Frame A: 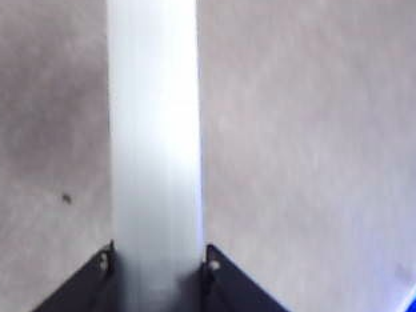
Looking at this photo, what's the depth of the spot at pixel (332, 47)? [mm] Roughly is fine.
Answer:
294 millimetres
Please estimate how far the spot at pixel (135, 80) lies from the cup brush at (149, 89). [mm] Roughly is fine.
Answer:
3 millimetres
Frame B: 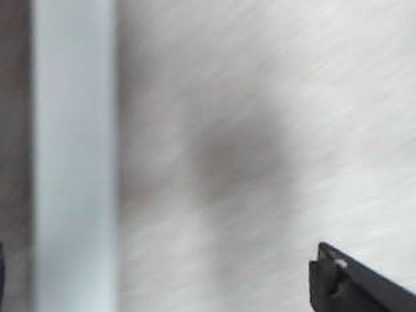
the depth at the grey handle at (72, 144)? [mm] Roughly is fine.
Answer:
156 millimetres
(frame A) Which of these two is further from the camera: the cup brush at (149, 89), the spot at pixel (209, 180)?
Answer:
the spot at pixel (209, 180)
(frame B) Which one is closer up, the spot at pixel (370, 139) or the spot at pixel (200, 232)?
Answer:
the spot at pixel (200, 232)
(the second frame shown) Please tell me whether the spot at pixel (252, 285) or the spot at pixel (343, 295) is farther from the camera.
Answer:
the spot at pixel (252, 285)
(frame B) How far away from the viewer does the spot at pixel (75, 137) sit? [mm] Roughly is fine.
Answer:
156 millimetres
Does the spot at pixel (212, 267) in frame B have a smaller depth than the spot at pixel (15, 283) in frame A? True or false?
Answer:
true
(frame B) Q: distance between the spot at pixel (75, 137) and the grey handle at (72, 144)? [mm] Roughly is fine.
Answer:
2 millimetres
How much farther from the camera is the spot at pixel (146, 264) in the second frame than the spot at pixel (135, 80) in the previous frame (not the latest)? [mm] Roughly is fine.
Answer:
51 millimetres
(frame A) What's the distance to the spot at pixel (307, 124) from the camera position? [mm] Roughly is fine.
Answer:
289 millimetres
